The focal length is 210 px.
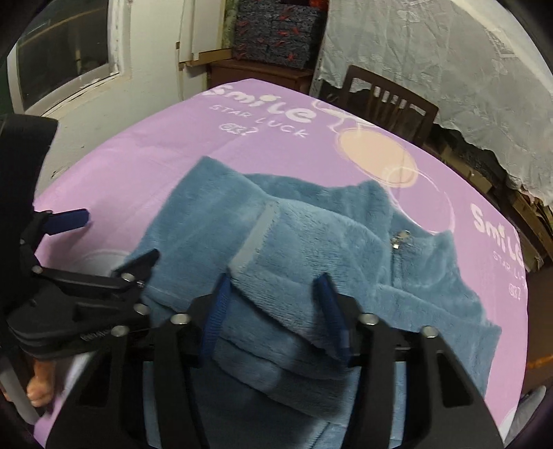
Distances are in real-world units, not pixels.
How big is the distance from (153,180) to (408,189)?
34.9 centimetres

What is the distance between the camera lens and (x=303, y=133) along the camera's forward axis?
1.034 feet

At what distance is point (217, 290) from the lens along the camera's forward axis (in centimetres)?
9.6

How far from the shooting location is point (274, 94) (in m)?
0.399

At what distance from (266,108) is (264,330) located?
372mm

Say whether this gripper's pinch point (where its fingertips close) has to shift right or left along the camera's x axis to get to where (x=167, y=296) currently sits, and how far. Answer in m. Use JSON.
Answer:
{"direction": "left", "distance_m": 0.069}

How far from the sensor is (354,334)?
0.231 ft

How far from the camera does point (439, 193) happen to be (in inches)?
11.30

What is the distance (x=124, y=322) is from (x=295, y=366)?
94mm

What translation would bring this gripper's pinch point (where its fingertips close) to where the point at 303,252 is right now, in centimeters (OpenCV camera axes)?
(1.7, -2.1, 0.0)

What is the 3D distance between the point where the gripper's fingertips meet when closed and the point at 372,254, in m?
0.074

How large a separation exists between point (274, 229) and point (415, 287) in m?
0.142

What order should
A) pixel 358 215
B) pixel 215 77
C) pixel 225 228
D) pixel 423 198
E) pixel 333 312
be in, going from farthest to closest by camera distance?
1. pixel 215 77
2. pixel 423 198
3. pixel 358 215
4. pixel 225 228
5. pixel 333 312

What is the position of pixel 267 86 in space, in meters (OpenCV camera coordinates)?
(-0.016, -0.331, 0.423)

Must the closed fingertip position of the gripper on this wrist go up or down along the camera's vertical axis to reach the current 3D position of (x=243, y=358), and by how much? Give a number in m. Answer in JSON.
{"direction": "down", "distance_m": 0.042}

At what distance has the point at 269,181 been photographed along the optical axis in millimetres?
208

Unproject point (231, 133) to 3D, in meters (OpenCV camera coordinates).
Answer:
(-0.064, -0.139, 0.291)

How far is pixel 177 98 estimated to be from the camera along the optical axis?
98.2 cm

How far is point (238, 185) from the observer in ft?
0.567

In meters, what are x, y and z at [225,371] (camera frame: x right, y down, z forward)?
(-0.030, 0.088, 0.105)

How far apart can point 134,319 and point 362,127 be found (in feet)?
1.439

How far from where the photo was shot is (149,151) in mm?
244

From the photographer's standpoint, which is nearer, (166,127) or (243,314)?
(243,314)

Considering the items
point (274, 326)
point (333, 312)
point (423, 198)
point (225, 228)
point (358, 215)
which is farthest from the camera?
point (423, 198)

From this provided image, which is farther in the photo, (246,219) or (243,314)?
(246,219)

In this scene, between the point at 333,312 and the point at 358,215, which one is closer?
the point at 333,312

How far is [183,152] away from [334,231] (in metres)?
0.219
